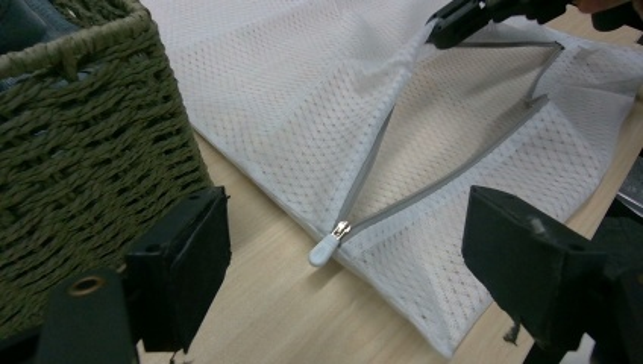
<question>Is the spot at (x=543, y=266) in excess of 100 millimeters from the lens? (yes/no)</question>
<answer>No</answer>
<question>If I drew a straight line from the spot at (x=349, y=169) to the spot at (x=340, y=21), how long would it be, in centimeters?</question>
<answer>21.6 centimeters</answer>
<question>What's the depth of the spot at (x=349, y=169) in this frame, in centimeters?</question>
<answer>21.8 centimeters</answer>
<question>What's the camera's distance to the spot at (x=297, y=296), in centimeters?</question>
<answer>18.1 centimeters</answer>
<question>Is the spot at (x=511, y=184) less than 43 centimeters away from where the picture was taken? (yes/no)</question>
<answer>Yes</answer>
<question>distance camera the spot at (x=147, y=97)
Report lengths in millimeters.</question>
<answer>136 millimeters</answer>
